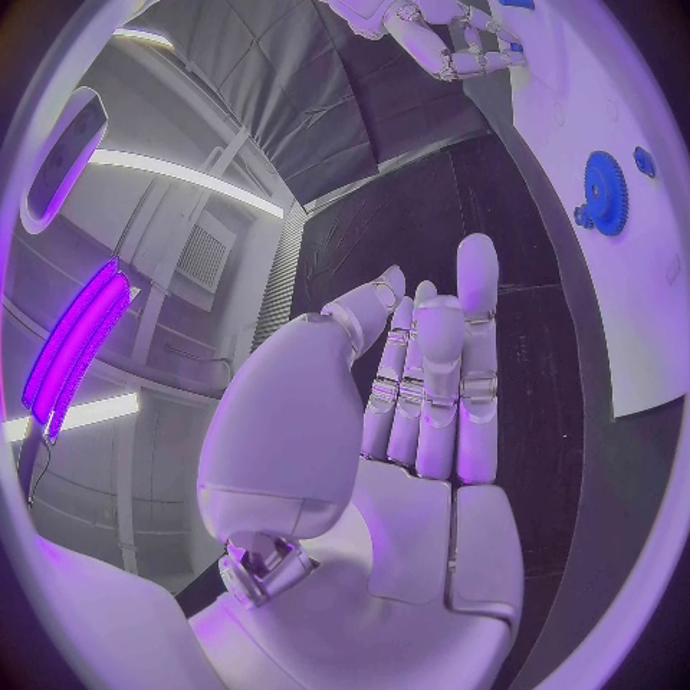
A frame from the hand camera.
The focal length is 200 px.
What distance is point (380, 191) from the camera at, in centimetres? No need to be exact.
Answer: 99 cm
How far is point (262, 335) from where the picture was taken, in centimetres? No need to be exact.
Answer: 142 cm
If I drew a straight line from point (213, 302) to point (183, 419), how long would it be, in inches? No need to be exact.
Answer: 49 in
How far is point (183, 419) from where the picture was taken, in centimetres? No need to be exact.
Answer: 155 cm
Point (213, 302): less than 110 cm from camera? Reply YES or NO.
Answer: NO
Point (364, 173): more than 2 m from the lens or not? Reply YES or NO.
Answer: NO
